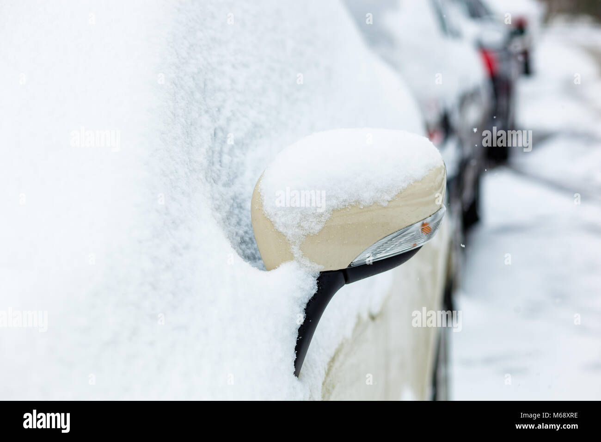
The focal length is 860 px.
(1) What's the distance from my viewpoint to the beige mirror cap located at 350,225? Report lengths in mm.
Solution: 963 millimeters
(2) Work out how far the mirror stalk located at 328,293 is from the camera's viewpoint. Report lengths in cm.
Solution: 100 centimeters
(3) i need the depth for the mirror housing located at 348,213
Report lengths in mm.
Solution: 958 millimeters
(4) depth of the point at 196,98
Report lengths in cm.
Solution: 106 centimeters
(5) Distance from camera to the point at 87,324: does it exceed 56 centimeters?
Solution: yes
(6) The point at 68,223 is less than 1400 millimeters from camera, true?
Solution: yes
